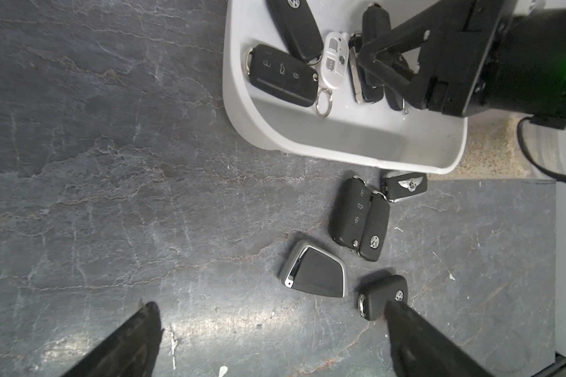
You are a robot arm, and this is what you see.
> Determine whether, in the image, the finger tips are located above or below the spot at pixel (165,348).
above
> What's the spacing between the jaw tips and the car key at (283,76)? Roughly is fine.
16 centimeters
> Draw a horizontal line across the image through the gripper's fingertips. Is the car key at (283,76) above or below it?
above
